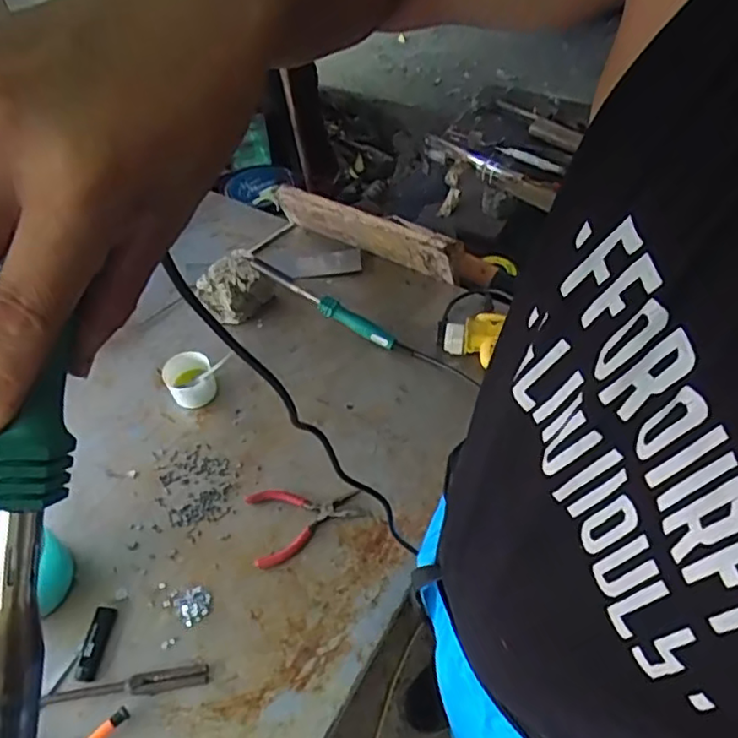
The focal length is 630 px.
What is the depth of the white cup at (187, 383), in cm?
90.6
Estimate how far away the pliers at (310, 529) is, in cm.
79.4
